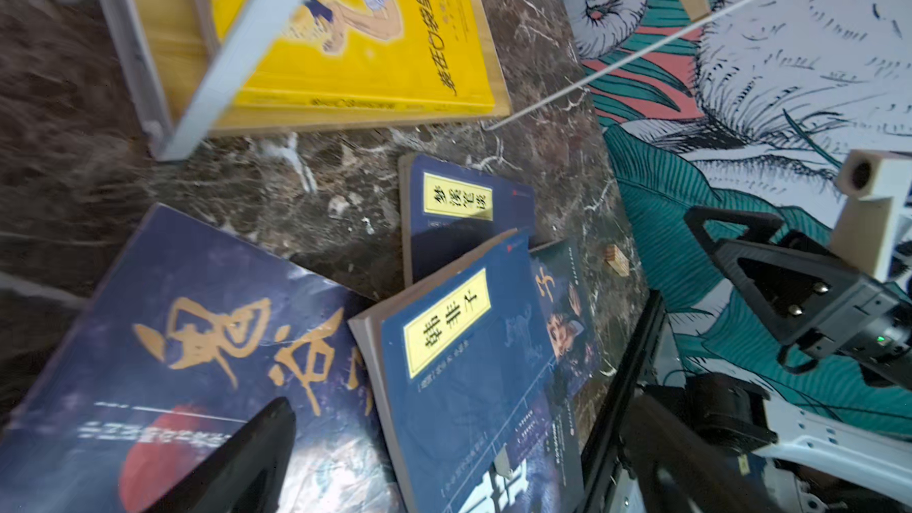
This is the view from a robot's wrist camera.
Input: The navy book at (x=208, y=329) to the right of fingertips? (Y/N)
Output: N
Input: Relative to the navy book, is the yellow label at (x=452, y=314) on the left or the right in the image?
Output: right
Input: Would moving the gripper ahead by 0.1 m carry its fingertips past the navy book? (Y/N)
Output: Y
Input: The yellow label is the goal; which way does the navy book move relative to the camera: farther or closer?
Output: farther
